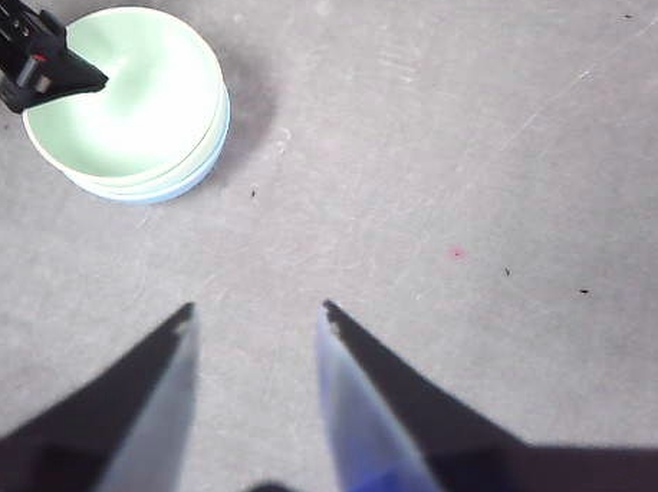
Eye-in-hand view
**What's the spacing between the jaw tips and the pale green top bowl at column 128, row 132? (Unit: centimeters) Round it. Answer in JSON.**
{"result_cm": 37}

